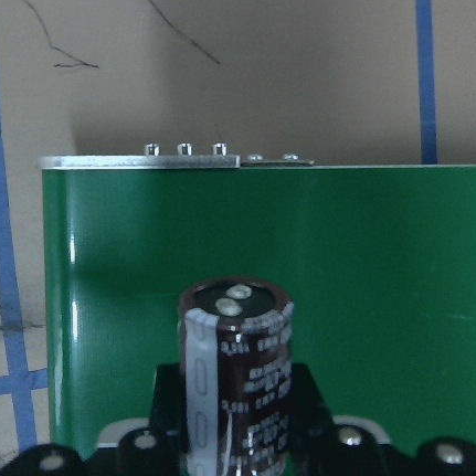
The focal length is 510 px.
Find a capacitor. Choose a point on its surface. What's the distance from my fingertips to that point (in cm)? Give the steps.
Where the fingertips would meet: at (230, 396), depth ~ 16.0 cm
Capacitor: at (236, 371), depth ~ 13.0 cm
Forward = object depth - fingertip depth = 13.0 - 16.0 = -3.0 cm
Right of the fingertips ~ -0.1 cm
Down from the fingertips ~ -1.7 cm
Total distance = sqrt(forward**2 + right**2 + down**2) = sqrt((-3.0)**2 + (-0.1)**2 + (-1.7)**2) = 3.4 cm
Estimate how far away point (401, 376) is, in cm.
23.4
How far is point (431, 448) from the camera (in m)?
0.107
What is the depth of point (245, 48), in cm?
28.2
